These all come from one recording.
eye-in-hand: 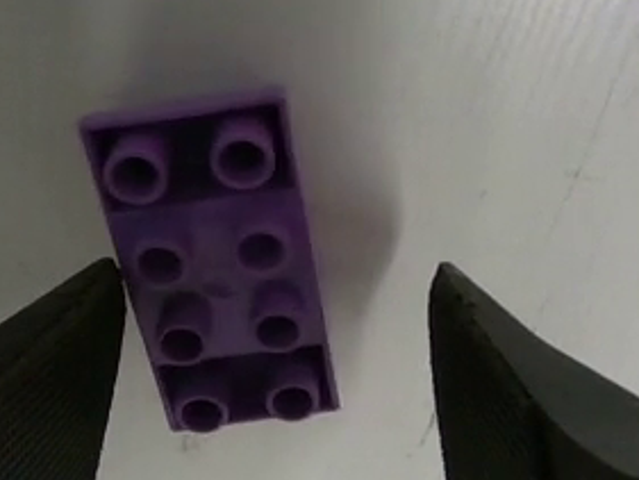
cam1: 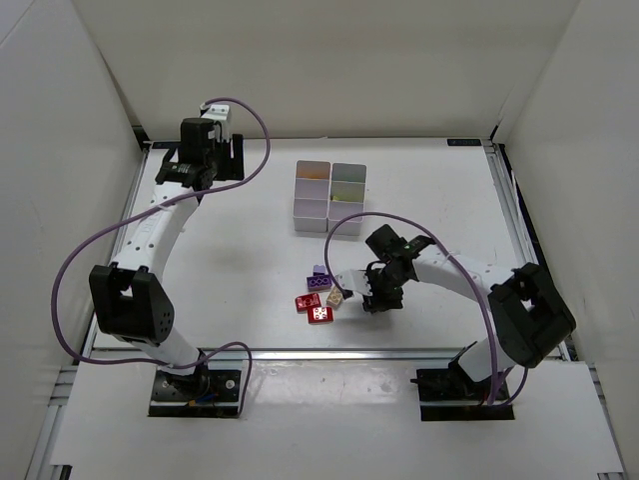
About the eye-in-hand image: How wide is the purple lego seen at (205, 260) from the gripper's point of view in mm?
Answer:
30 mm.
